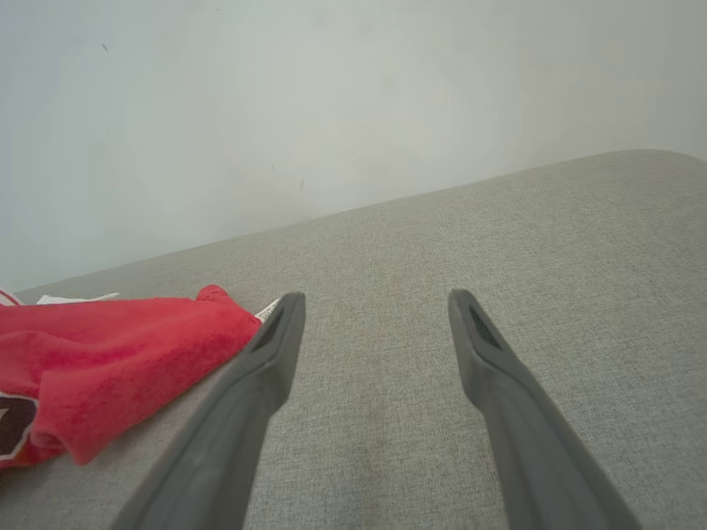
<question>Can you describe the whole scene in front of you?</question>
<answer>My two grey gripper fingers are open over a grey, fabric-like surface. A soft red cloth item with a dark patch edged in white lies on the left. Behind the surface is a plain, pale wall with a few small marks.</answer>
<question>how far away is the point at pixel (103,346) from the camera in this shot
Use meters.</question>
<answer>0.215 m</answer>
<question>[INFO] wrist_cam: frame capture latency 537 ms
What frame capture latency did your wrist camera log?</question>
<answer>The logged frame capture latency was 537 ms.</answer>
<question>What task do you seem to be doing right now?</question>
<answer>I may be about to handle the red cloth item, but my gripper is open and empty, so the task isn't certain.</answer>
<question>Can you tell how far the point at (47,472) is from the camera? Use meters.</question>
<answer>0.204 m</answer>
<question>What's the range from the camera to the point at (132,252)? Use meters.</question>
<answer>0.647 m</answer>
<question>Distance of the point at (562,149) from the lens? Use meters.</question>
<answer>0.514 m</answer>
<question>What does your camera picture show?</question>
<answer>It shows my open gripper above a grey surface, with a crumpled red cloth item to the left and a pale wall behind.</answer>
